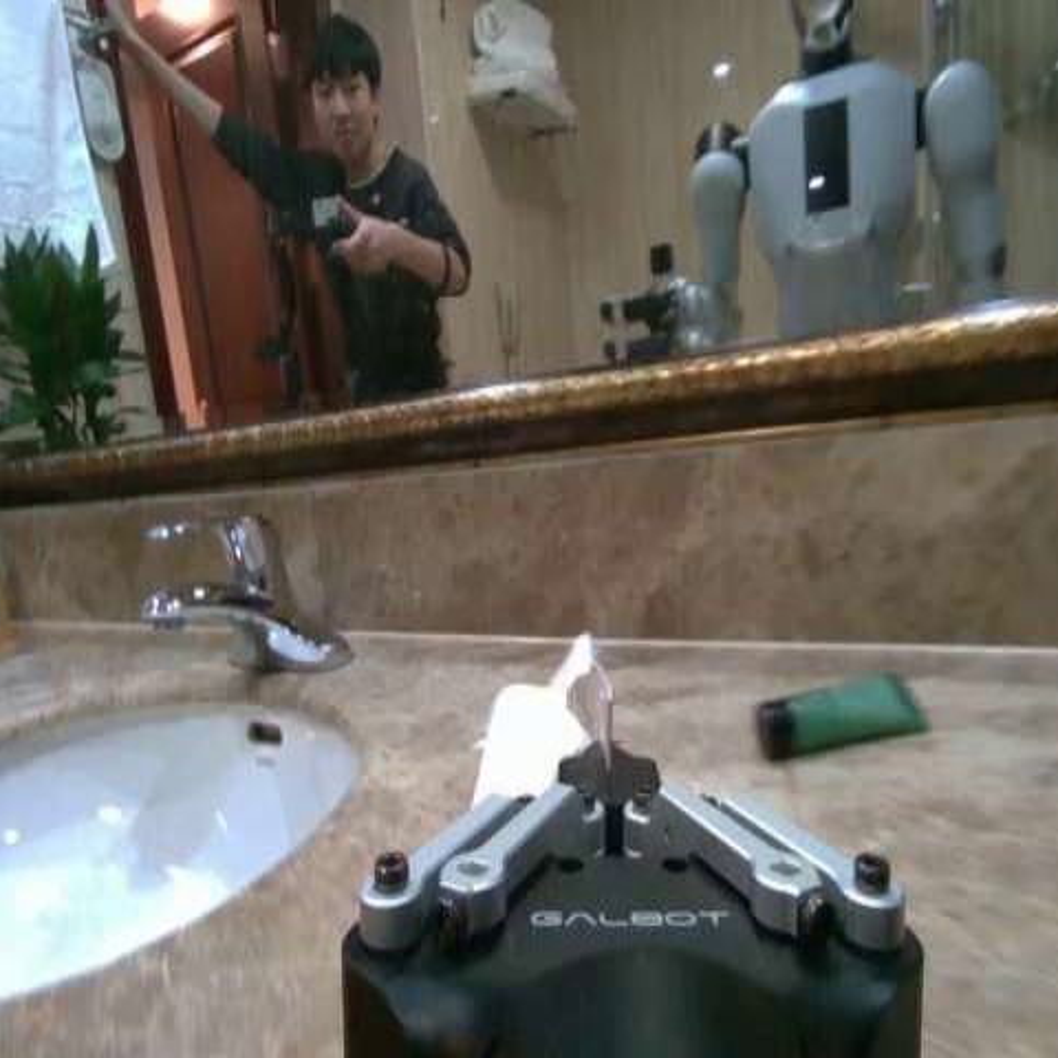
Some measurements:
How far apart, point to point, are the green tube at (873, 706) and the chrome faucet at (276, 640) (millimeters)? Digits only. 518
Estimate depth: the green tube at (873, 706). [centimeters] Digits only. 42.7
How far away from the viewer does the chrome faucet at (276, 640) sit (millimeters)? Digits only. 673
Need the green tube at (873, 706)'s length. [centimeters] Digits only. 9.5
